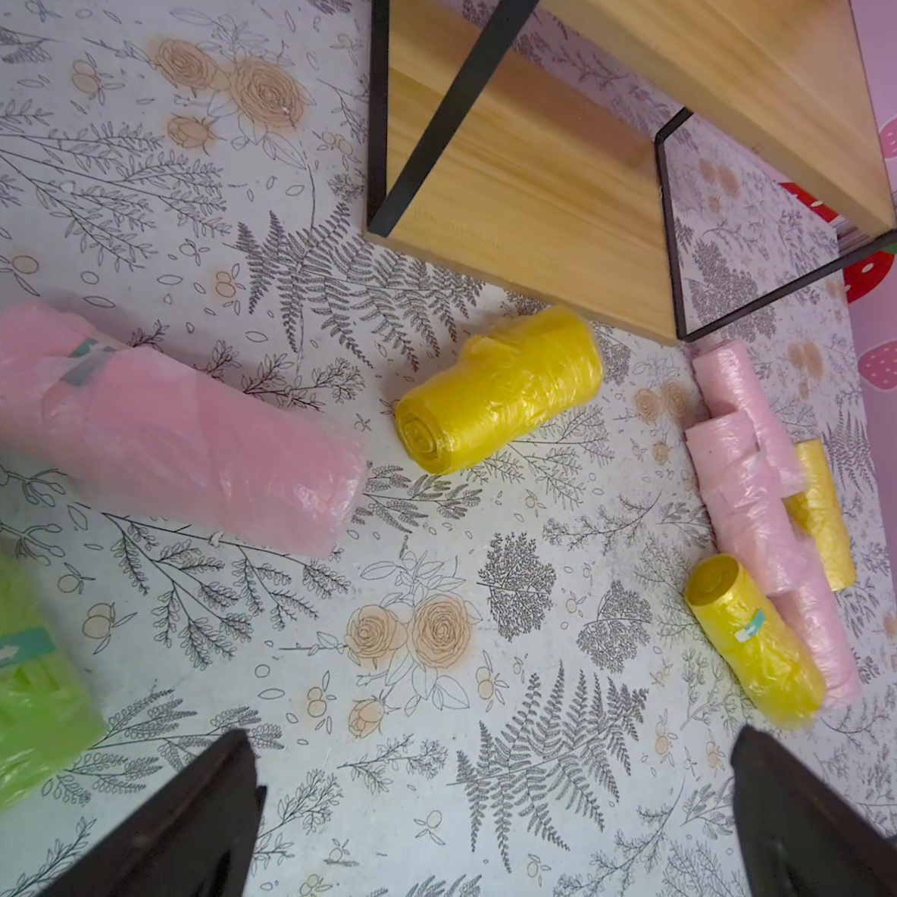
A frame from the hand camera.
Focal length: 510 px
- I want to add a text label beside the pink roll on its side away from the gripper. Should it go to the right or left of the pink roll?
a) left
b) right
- a) left
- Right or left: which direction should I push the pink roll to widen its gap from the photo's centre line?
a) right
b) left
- b) left
